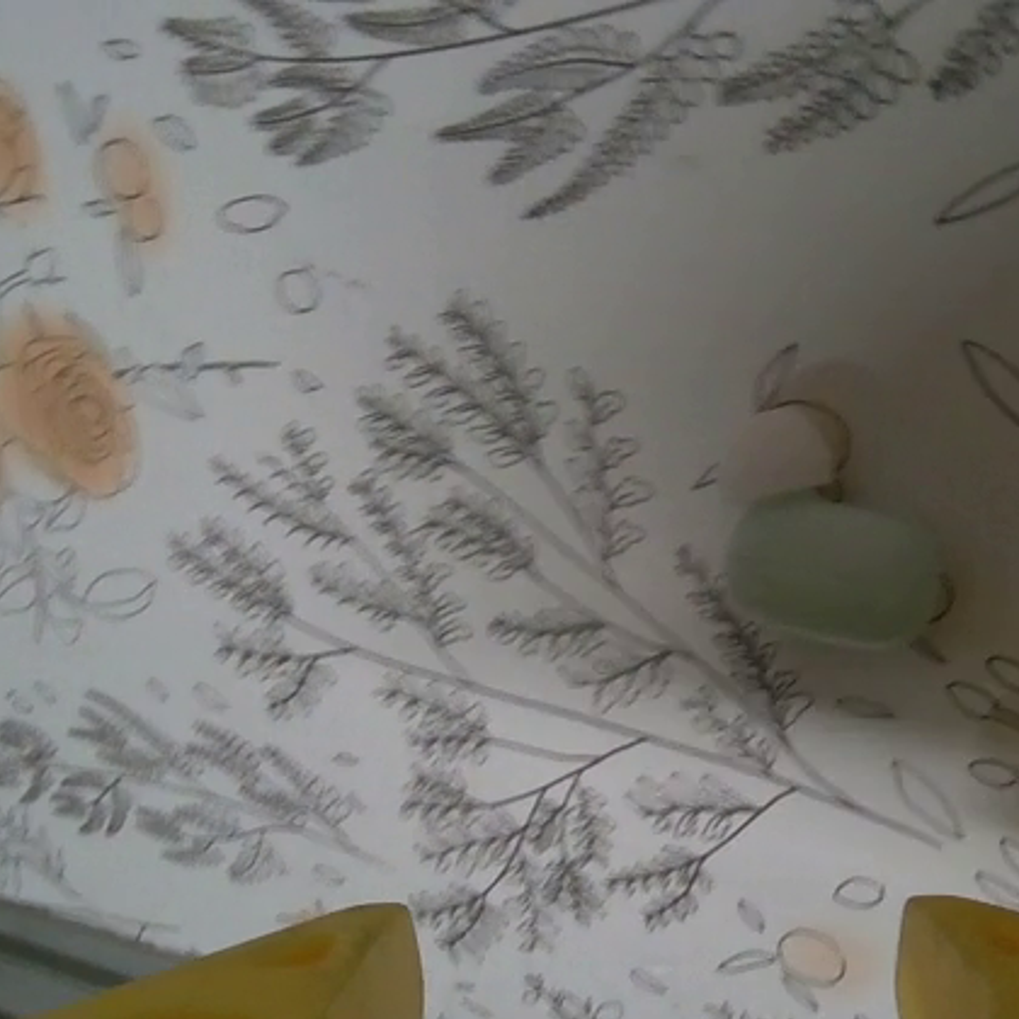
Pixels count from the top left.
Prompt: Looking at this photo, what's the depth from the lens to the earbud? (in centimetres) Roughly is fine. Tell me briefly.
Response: From the lens, the earbud is about 10 centimetres away.

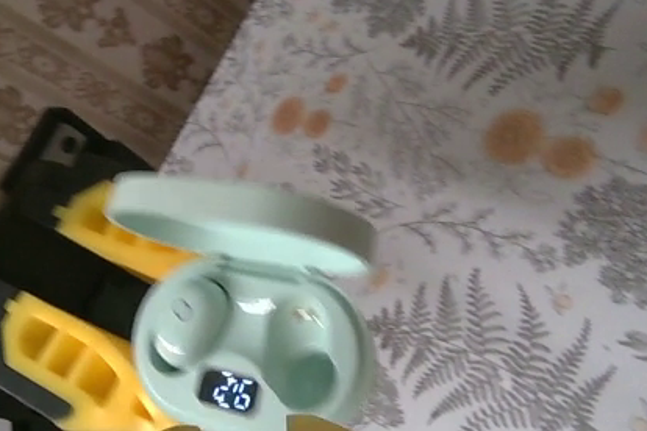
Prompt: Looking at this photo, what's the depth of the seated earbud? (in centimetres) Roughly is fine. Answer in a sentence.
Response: From the lens, the seated earbud is about 14 centimetres away.

